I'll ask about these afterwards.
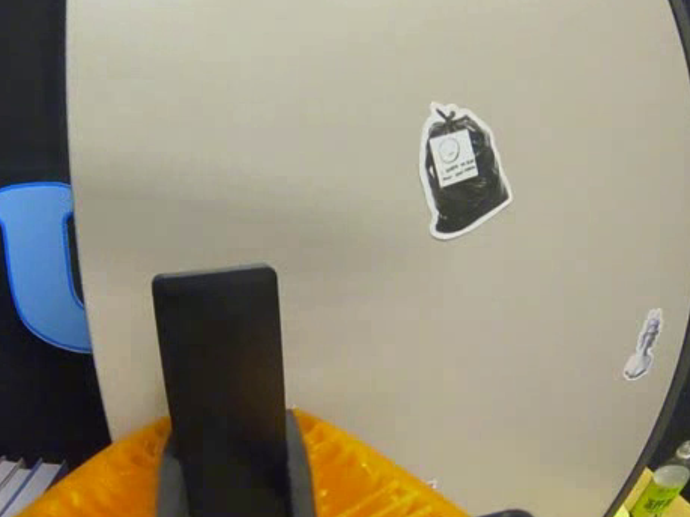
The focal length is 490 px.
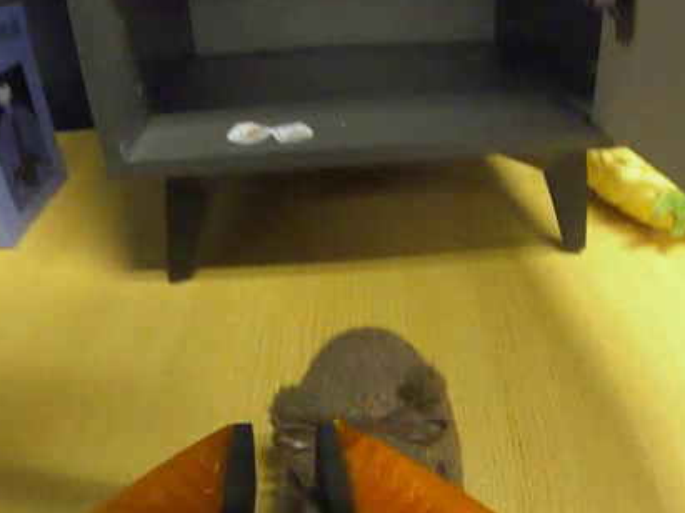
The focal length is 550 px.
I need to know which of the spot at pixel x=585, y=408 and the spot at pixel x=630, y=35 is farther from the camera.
the spot at pixel x=585, y=408

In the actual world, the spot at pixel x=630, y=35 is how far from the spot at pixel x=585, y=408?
263 mm

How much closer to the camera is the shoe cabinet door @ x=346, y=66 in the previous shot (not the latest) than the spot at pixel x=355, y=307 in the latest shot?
256 mm

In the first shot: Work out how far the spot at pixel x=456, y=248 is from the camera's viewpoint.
172 mm

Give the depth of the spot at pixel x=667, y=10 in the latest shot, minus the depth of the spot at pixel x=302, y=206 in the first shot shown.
75 mm

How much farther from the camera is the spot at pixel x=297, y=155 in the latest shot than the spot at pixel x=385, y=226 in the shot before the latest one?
175 mm

